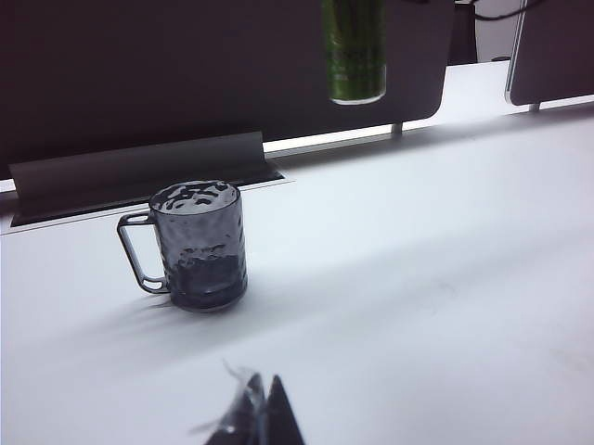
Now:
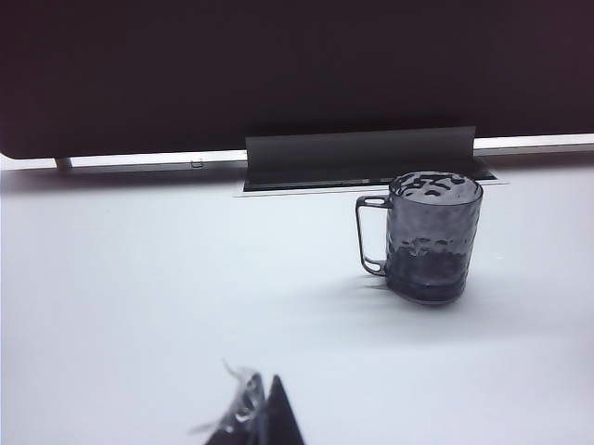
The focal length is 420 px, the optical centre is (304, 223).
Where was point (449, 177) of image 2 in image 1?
[214, 184]
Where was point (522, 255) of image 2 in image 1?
[299, 245]
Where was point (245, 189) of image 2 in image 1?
[14, 224]
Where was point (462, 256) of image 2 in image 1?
[234, 257]
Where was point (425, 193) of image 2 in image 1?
[196, 202]
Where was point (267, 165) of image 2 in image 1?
[40, 193]
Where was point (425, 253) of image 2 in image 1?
[194, 263]
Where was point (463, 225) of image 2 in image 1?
[224, 229]
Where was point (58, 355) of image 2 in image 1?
out of view
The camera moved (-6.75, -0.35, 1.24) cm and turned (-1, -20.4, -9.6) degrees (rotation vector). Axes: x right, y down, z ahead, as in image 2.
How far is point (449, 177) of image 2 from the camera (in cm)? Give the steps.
Match in image 1: (214, 184)
Lens distortion: small
Without the rotation = (214, 184) rotated by (1, 20.4, 9.6) degrees = (373, 175)
Shift in x = 373 − 449 = -76 px
Pixels from centre = 373 − 304 = 69 px
Depth = (focal length × move right − pixels from centre × move ahead) ÷ shift = (420 × (-6.75) − 69 × 1.24) ÷ (-76) = (-2835 − 85.56) ÷ (-76) = -2920.56 ÷ (-76) = 38.4 cm
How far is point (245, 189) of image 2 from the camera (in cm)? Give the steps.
Match in image 1: (14, 224)
Lens distortion: small
Without the rotation = (14, 224) rotated by (1, 20.4, 9.6) degrees = (201, 187)
Shift in x = 201 − 245 = -44 px
Pixels from centre = 201 − 304 = -103 px
Depth = (focal length × move right − pixels from centre × move ahead) ÷ shift = (420 × (-6.75) − (-103) × 1.24) ÷ (-44) = (-2835 − (-127.72)) ÷ (-44) = -2707.28 ÷ (-44) = 61.5 cm
